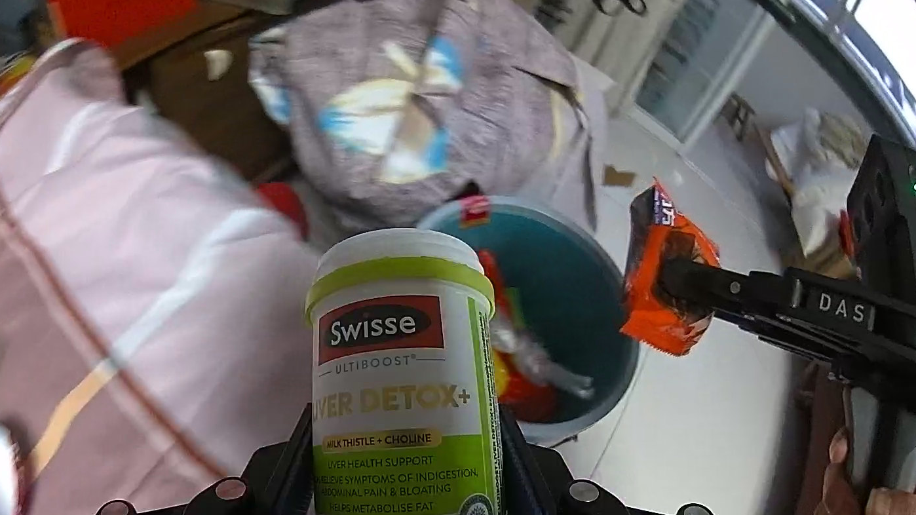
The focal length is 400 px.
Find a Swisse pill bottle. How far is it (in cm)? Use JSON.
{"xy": [407, 414], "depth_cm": 8.3}
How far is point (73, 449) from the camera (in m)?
0.165
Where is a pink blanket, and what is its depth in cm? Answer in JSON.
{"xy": [109, 283], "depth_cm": 21.1}
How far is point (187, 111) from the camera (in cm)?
45.5
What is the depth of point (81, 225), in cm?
21.3
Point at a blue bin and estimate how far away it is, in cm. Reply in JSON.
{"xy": [613, 375], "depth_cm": 32.1}
